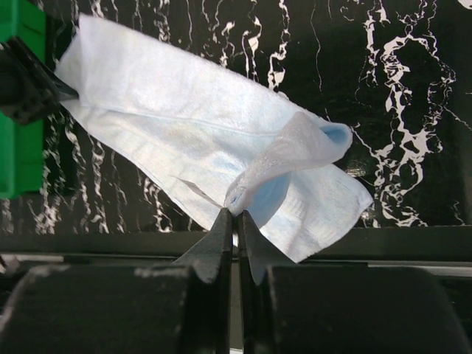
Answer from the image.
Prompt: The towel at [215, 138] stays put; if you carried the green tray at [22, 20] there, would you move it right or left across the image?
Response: right

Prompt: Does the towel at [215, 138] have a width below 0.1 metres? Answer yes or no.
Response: no

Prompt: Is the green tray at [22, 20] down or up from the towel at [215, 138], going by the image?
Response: up

